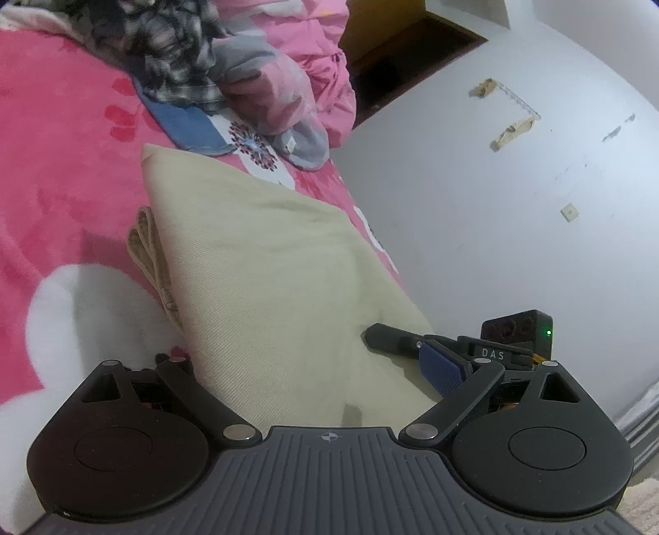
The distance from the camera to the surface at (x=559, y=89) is 133.4 cm.
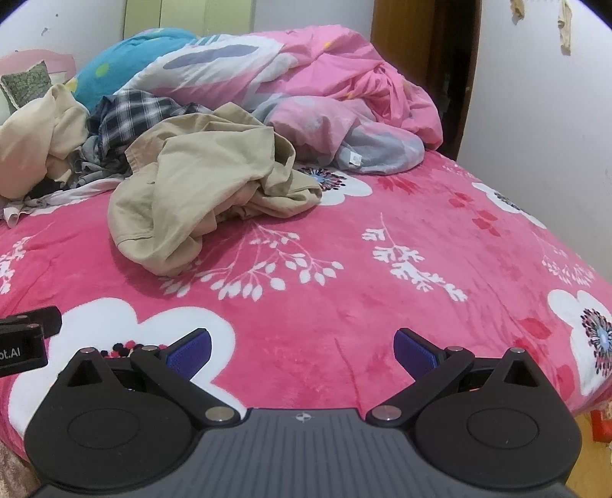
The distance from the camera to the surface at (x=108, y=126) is 45.4 cm.
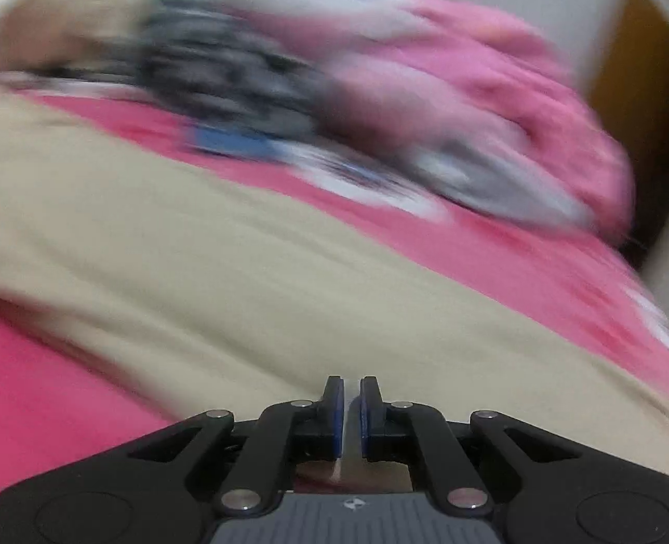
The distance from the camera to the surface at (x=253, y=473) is 6.2 cm.
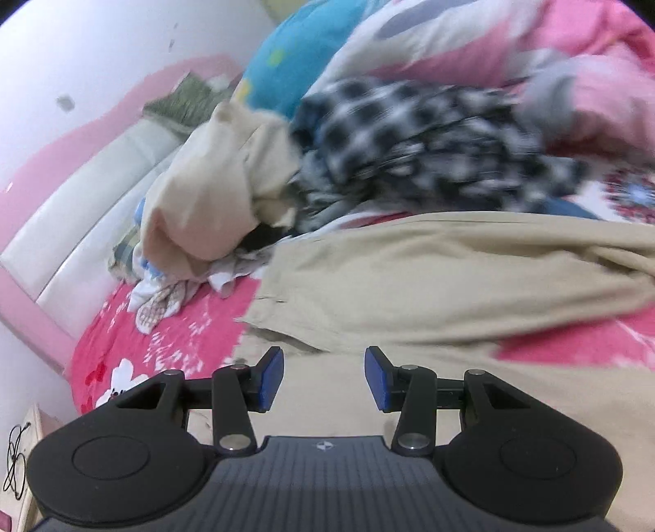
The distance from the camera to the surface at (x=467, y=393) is 8.1 cm.
